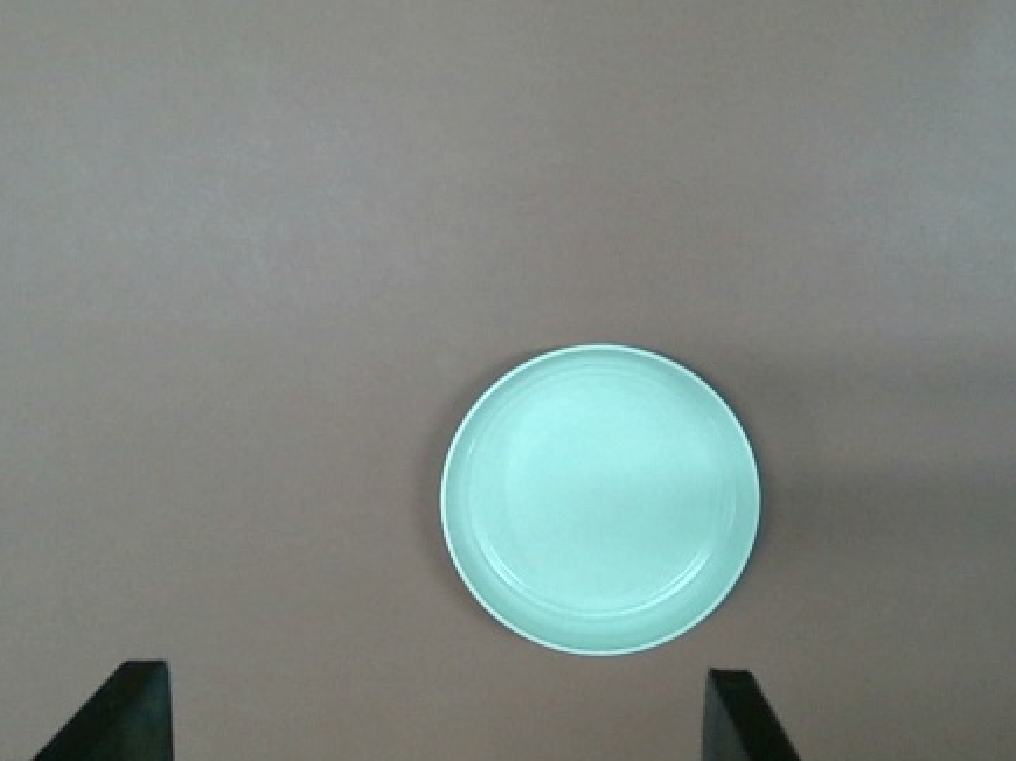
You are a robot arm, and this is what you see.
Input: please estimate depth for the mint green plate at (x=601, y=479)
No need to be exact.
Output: 59 centimetres
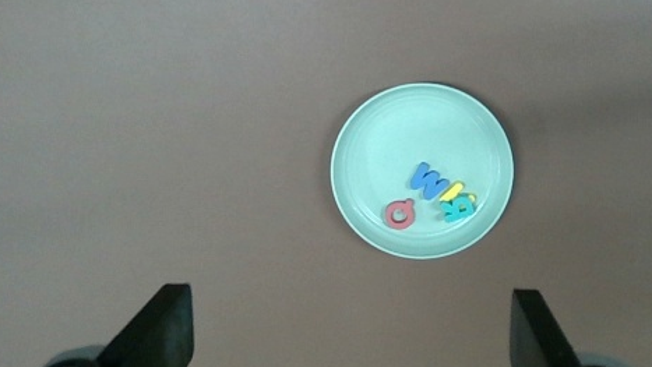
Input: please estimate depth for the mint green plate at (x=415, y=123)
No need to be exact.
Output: 60 centimetres
